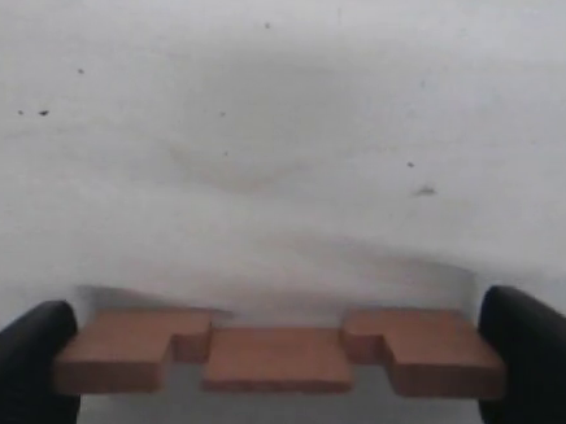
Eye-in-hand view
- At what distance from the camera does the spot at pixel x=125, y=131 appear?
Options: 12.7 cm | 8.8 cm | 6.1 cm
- 12.7 cm
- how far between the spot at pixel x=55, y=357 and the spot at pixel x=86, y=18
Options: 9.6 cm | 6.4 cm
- 6.4 cm
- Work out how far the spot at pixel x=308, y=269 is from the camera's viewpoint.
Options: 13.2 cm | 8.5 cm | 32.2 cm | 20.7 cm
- 13.2 cm
